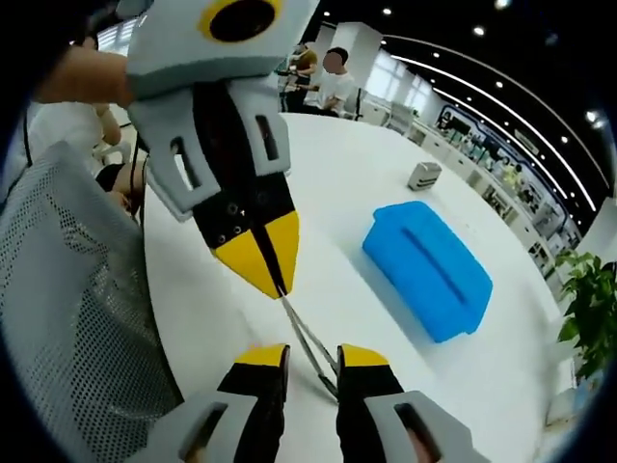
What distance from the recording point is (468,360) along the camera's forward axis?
0.535ft

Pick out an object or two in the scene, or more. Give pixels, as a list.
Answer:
- tweezers (303, 341)

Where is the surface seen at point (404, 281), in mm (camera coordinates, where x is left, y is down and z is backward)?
(-98, 38, -197)

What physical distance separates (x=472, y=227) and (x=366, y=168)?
321mm

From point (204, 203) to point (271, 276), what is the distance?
0.191ft

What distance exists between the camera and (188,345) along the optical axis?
124mm

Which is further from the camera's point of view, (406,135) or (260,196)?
(406,135)

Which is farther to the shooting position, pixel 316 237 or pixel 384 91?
pixel 384 91

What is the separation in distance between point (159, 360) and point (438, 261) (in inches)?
13.68

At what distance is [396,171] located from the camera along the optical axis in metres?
0.469

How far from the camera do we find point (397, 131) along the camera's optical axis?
218.8 cm

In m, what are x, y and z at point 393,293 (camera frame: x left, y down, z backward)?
(-0.091, 0.054, -0.207)

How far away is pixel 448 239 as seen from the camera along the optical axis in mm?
236

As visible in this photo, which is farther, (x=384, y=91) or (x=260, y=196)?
(x=384, y=91)

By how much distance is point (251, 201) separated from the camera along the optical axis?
0.318 ft

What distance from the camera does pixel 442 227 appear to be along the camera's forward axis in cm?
24.2

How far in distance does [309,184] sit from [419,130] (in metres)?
2.717

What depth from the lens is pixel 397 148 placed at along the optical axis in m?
0.665
